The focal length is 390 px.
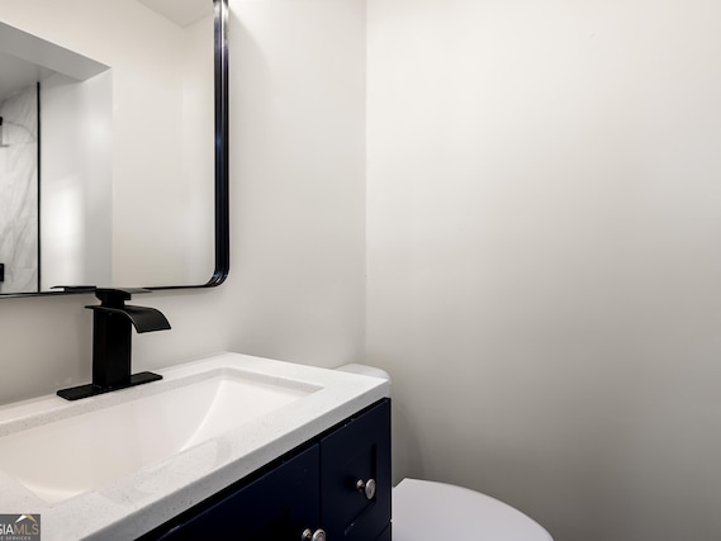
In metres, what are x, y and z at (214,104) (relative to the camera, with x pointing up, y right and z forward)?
(0.43, -0.38, 1.02)

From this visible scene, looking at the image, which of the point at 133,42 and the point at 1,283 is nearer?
the point at 1,283

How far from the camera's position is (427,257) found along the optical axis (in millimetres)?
1531

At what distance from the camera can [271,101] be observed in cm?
121

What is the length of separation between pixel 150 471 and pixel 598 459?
1.32 meters

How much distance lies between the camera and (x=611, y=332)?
122 cm

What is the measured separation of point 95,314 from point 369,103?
135 cm

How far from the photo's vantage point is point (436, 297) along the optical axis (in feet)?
4.97

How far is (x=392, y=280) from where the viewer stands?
1.62m

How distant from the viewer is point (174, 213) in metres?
0.94

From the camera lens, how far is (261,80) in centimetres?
118

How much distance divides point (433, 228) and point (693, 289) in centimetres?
82

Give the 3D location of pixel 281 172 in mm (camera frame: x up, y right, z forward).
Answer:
(311, -250, 1244)

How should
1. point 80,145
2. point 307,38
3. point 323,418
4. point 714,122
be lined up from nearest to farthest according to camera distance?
point 323,418 → point 80,145 → point 714,122 → point 307,38

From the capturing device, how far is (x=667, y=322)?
3.76 feet

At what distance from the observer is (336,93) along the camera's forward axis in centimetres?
149

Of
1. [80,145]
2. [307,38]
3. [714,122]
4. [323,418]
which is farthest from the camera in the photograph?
[307,38]

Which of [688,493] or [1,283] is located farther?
[688,493]

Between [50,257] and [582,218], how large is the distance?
4.59 ft

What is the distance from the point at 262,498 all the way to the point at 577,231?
1.21 m

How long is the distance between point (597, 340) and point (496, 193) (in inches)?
23.3

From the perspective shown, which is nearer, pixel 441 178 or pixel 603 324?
pixel 603 324

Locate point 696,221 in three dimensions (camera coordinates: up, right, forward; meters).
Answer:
(0.14, 0.96, 1.11)
